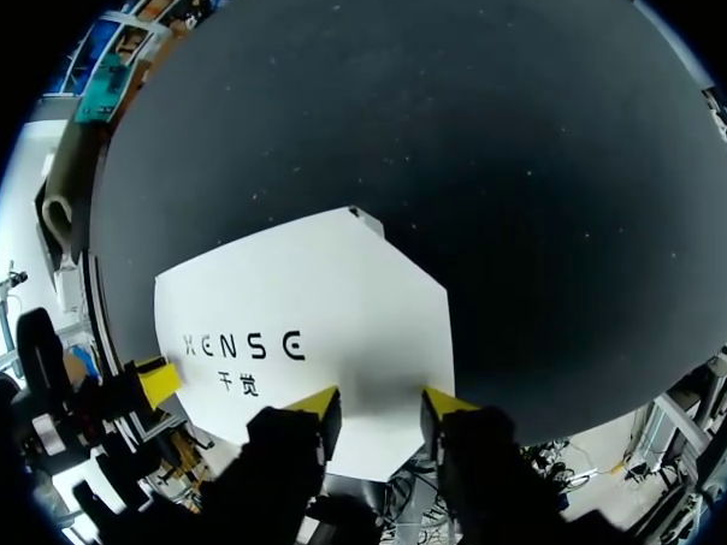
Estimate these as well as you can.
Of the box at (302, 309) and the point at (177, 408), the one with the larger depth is the point at (177, 408).
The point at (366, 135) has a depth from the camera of 14.4 cm.
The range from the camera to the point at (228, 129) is 18.1 cm.
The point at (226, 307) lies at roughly 13.8 cm from the camera.
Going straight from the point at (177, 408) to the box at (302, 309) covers 34.7 cm.
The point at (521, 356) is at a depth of 12.6 cm.
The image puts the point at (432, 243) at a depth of 13.9 cm.
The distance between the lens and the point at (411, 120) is 13.4 cm.
